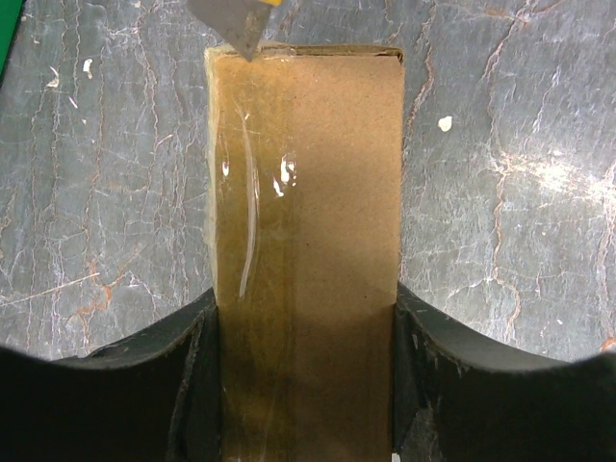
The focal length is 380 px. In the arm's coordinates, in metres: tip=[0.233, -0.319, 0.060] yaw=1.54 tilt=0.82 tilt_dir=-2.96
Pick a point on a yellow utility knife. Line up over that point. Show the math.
Yellow utility knife: at (243, 28)
Spot straight below the gripper: (308, 281)
Gap right in the picture ≈ -0.004 m
Gap up in the picture ≈ 0.075 m
Picture right, in the arm's axes = (cos(yaw), sin(yaw)) = (cos(1.54), sin(1.54)) = (0.031, 1.000)
Picture up, in the arm's axes = (-sin(yaw), cos(yaw)) = (-1.000, 0.031)
Move = gap right × picture right + gap up × picture up = -0.004 × (0.031, 1.000) + 0.075 × (-1.000, 0.031) = (-0.075, -0.002) m
Target = tip + move = (0.233, -0.319) + (-0.075, -0.002) = (0.158, -0.321) m
Length of the move = √((-0.075)² + (-0.002)²) = 0.075 m
Lined up already (within 0.02 m)? 0.075 ≥ 0.02, so no
